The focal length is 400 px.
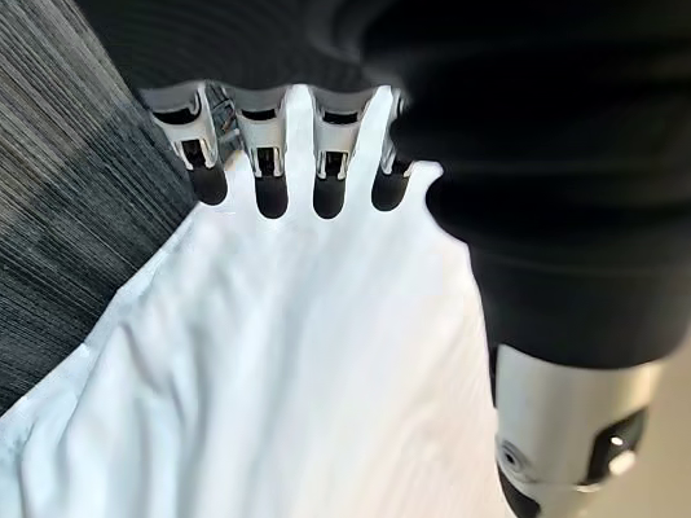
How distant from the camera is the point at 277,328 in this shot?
0.963ft

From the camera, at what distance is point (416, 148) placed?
6.5 centimetres

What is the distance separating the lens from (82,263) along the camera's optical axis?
0.65 metres

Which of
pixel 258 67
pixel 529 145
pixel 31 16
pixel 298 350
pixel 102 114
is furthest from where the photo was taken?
pixel 102 114

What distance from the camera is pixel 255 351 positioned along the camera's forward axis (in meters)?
0.28

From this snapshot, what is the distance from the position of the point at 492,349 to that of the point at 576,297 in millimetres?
21

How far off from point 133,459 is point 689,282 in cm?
27.6

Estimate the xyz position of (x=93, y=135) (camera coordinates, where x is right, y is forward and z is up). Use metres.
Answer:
(-0.395, 0.641, 0.192)

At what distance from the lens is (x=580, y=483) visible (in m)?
0.08

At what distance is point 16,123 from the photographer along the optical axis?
0.56m

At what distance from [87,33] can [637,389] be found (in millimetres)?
787

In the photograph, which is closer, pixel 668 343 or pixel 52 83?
pixel 668 343

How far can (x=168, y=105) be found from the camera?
12.1 centimetres

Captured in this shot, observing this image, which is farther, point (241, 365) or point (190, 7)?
point (241, 365)

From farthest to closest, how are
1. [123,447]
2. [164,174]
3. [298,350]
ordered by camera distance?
[164,174] → [298,350] → [123,447]

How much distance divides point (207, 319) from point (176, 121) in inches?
7.40

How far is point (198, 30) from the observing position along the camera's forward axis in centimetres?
6.7

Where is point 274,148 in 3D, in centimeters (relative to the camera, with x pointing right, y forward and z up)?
(-2.9, 16.8, 4.4)

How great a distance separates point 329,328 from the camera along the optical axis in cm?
30.6

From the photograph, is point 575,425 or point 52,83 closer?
point 575,425

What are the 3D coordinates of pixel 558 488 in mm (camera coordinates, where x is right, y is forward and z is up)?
(43, 79, -46)

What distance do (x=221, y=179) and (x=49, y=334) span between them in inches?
24.82

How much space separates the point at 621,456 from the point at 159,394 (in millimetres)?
258
